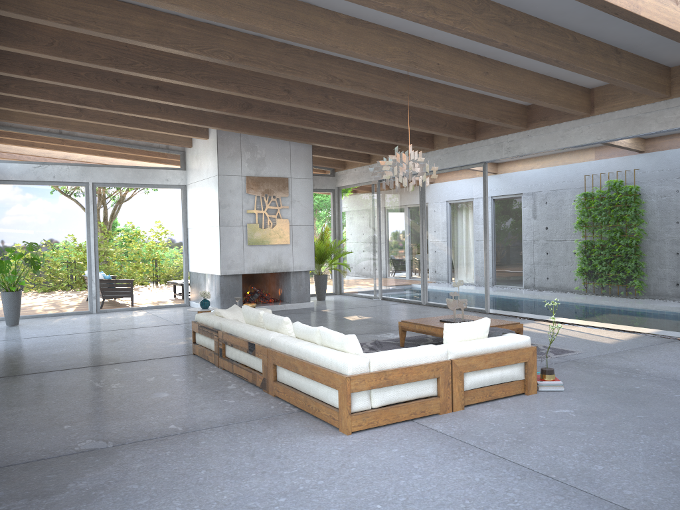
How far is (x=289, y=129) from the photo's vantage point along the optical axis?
37.0 ft

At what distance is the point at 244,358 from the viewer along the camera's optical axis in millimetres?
5930

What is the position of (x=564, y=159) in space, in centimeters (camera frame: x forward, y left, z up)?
(1419, -542, 231)

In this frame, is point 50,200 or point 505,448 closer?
point 505,448

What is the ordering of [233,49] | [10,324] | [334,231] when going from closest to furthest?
[233,49] < [10,324] < [334,231]

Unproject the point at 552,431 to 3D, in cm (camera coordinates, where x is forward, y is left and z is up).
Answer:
(419, -151, -125)

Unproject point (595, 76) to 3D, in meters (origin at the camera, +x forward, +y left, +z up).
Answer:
(6.90, -3.00, 2.10)

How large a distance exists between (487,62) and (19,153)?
8.98 m

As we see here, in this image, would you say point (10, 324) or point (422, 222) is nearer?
point (10, 324)

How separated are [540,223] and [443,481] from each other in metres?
12.4

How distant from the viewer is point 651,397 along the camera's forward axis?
5.00m

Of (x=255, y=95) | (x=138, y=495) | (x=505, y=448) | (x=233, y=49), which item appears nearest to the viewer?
(x=138, y=495)

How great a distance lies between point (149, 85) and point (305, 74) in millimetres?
2740

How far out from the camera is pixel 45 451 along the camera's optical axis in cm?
401

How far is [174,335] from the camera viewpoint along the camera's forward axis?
351 inches

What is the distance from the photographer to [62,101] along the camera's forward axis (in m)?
9.27

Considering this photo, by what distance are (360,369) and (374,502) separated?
1259 mm

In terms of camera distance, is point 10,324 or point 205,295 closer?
point 205,295

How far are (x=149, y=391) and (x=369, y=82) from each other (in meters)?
4.90

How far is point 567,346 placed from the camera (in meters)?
7.33

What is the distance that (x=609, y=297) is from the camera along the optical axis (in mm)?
12732

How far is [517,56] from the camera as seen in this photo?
7416 millimetres

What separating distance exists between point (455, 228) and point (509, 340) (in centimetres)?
650
